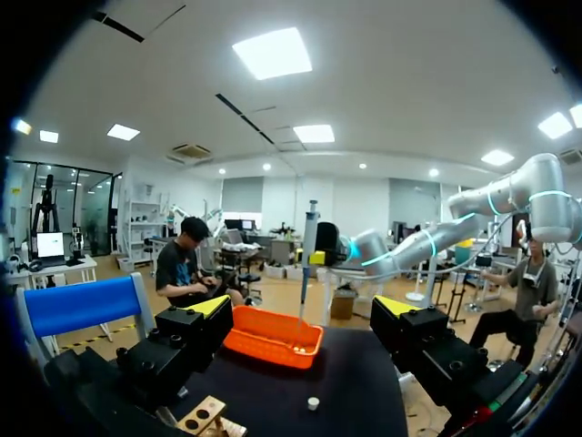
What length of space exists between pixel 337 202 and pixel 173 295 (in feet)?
15.24

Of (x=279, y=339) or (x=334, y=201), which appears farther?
(x=334, y=201)

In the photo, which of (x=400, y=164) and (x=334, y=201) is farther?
(x=334, y=201)

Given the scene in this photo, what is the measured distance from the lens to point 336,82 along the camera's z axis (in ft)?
5.24

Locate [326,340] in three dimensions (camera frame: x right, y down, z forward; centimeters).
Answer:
(8.5, 36.9, 55.8)

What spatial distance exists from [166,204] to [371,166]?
5.17 metres

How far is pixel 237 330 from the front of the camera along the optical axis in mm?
572

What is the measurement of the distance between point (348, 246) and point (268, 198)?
515.1 cm

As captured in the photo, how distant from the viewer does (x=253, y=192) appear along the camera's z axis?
18.629 feet

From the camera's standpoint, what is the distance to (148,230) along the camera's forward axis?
361.4cm

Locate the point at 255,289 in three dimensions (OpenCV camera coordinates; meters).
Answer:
(-0.721, 1.013, 2.991)

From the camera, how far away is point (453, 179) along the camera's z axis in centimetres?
391.9

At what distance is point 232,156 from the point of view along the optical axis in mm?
4062

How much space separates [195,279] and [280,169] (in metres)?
3.95

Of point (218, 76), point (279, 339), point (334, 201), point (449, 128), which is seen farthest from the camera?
point (334, 201)

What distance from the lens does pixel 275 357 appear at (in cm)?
42.1

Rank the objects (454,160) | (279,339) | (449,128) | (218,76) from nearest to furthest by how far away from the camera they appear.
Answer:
1. (279,339)
2. (218,76)
3. (449,128)
4. (454,160)

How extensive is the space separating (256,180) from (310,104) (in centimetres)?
384.8

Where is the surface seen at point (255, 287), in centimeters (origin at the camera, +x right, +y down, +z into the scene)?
(-76.2, 102.3, 317.2)

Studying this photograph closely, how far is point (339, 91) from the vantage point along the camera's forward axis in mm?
1759

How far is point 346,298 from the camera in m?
2.18

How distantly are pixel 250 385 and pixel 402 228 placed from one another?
511.6cm

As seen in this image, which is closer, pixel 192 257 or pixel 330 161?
pixel 192 257
